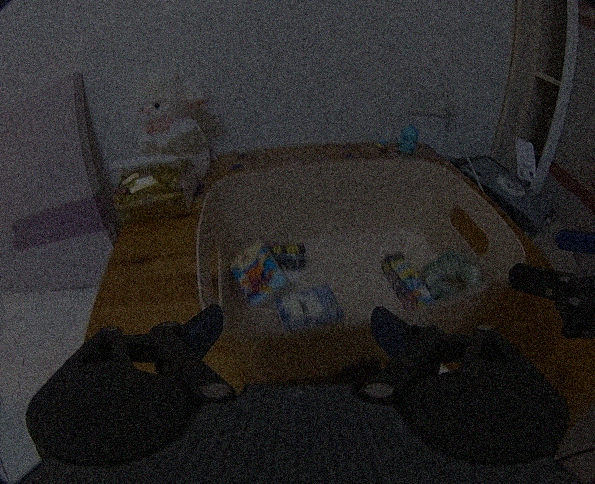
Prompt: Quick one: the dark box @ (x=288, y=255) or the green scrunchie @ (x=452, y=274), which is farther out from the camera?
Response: the dark box

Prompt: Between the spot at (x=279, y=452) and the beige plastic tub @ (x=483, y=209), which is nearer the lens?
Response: the spot at (x=279, y=452)

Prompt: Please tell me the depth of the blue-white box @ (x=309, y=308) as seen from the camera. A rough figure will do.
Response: 276 mm

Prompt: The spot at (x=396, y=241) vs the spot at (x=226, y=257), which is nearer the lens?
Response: the spot at (x=226, y=257)

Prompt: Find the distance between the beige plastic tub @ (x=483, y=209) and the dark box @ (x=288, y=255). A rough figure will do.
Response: 238 mm

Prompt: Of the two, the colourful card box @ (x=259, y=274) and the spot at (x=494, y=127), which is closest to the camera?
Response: the colourful card box @ (x=259, y=274)

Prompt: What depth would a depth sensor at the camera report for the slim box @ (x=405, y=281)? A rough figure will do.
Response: 299 mm

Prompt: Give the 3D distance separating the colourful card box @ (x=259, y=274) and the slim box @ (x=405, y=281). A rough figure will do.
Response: 164 mm

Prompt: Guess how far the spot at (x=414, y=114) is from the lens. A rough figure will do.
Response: 640 mm

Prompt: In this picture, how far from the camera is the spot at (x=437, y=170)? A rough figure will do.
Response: 321 mm

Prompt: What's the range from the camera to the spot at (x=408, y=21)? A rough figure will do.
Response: 464 mm

